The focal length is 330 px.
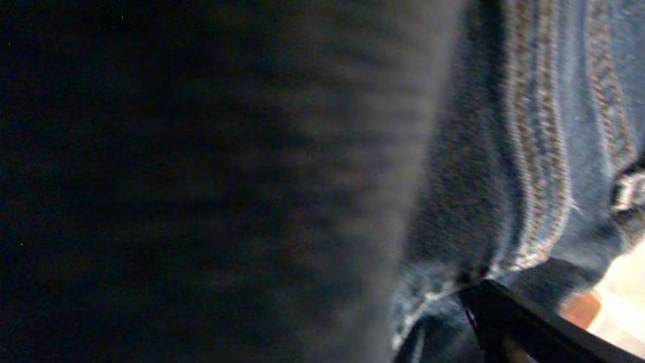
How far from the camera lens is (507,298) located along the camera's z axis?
0.079m
